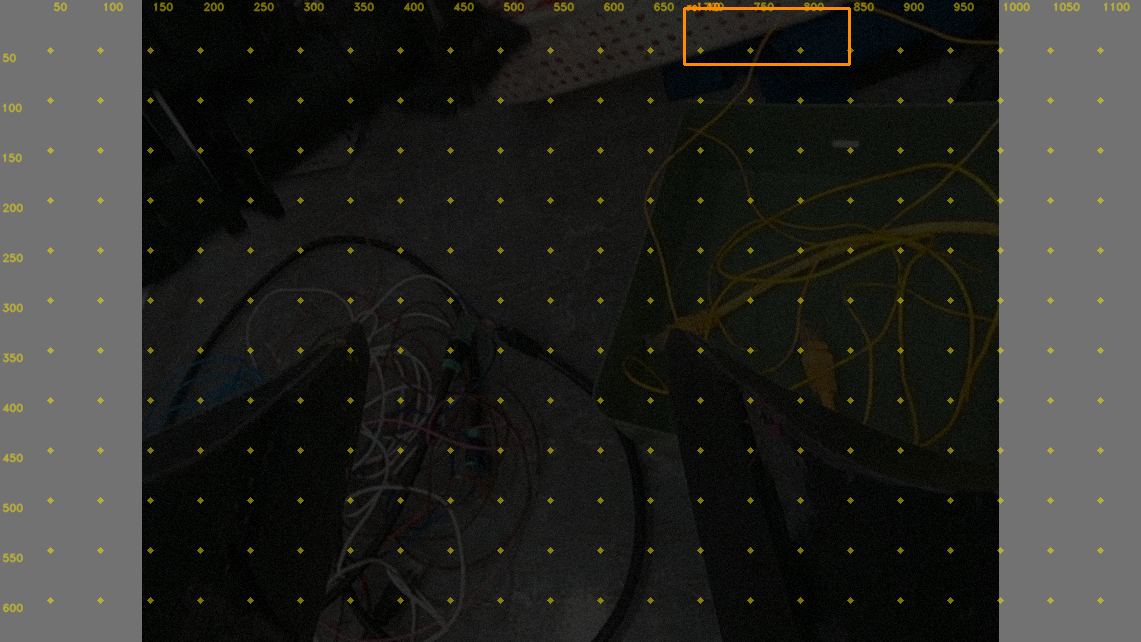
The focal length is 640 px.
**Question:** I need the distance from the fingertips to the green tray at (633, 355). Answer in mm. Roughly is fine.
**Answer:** 223 mm

